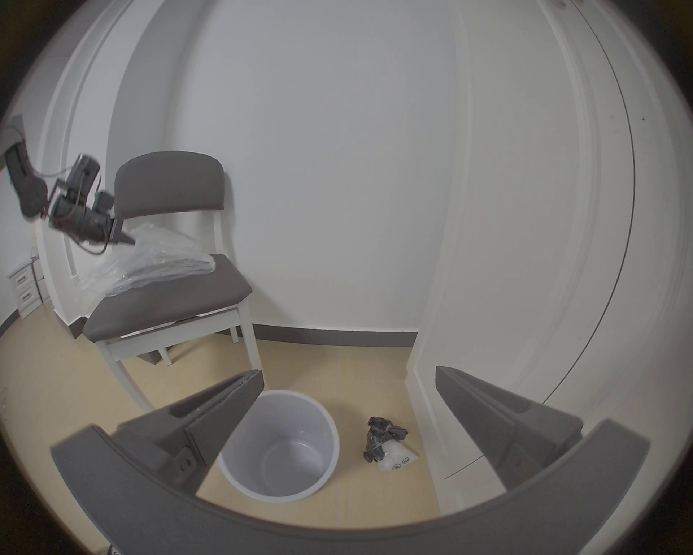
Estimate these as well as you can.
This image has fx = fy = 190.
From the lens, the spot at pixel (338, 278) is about seventy-two centimetres away.
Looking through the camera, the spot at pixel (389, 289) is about seventy-four centimetres away.
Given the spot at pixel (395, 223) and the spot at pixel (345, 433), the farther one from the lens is the spot at pixel (395, 223).
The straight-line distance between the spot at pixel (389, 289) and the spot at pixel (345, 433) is fifty-four centimetres.
